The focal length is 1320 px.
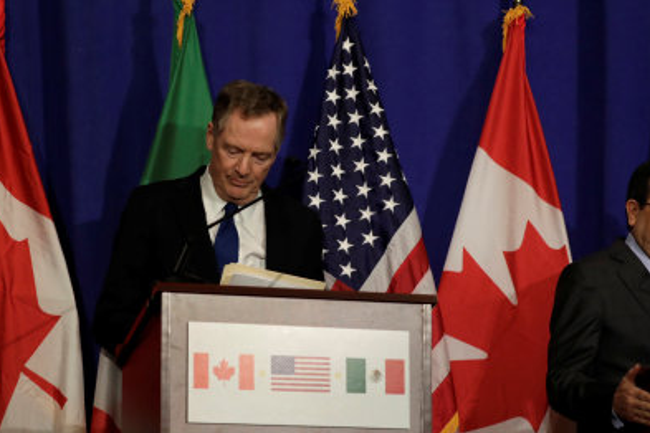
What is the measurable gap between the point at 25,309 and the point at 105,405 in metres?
0.41

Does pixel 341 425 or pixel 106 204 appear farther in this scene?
pixel 106 204

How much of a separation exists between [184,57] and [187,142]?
1.06 feet

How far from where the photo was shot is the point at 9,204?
440 centimetres

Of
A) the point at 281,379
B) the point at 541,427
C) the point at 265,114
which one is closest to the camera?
the point at 281,379

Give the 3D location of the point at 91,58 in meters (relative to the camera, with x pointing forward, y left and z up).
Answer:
(4.75, 0.84, 0.57)

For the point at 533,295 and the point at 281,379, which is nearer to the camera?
the point at 281,379

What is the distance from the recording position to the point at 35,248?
4.36 meters

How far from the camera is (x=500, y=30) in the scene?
5.12 m

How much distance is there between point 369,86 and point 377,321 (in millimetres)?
2122

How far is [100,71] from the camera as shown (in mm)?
4752

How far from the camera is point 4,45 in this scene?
4610 mm

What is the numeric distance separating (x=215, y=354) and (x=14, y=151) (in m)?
2.05

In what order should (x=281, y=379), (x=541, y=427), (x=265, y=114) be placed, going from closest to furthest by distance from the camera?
1. (x=281, y=379)
2. (x=265, y=114)
3. (x=541, y=427)

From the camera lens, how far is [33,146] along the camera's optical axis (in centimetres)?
467

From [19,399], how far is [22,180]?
76 cm

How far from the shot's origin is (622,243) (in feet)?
13.1

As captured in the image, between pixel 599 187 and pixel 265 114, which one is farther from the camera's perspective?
pixel 599 187

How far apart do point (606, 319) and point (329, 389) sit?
134 centimetres

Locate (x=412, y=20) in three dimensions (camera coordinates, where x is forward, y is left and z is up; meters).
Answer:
(5.08, -0.33, 0.75)

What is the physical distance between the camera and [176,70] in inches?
183

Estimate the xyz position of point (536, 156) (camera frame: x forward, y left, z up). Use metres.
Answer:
(4.86, -0.77, 0.22)

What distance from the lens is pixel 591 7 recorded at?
206 inches
